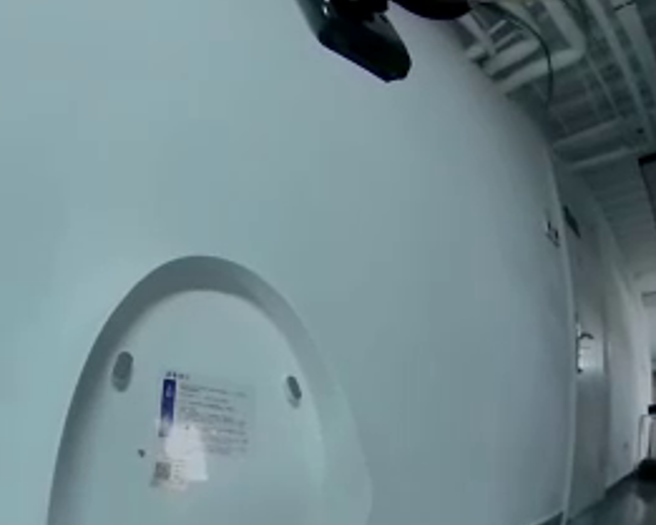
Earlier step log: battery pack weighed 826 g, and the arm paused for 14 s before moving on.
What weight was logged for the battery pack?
826 g
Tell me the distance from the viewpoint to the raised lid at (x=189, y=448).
It's roughly 40.9 centimeters from the lens.
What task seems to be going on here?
It looks like a toilet is being handled or cleaned, though the exact step isn't clear.
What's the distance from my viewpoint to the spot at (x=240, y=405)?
Roughly 48.7 centimeters.
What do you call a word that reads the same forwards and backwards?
A palindrome
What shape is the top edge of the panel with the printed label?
A rounded arch
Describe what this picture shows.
A tilted view of a plain pale wall with a rounded white panel bearing a printed label in front of it, a dark gripper part at the top, and a door and exposed ceiling pipes off to the right.
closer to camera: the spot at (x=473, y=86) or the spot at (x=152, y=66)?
The spot at (x=152, y=66) is closer.
